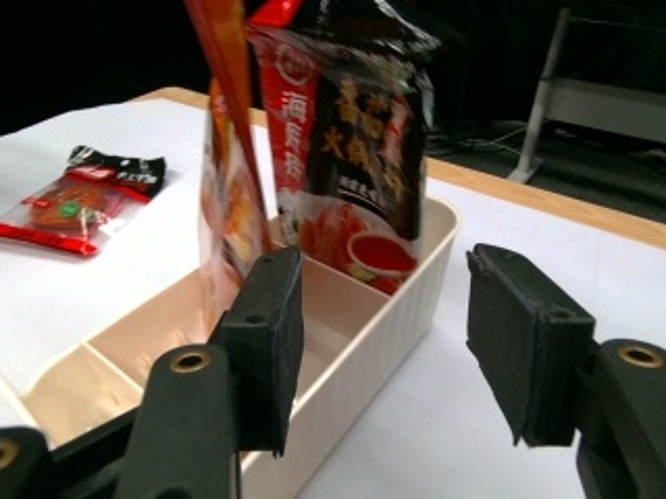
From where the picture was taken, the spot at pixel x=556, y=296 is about 3.0 inches away.
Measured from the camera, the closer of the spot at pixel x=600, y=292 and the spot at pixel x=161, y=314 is the spot at pixel x=161, y=314.
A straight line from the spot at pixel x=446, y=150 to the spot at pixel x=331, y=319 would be 70.7 inches long.
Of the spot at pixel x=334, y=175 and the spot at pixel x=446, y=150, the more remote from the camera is the spot at pixel x=446, y=150.
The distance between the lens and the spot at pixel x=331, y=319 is 12.2 inches.
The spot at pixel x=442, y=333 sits 12.5 inches from the camera.
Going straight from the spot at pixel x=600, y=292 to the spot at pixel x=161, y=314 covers 12.7 inches.
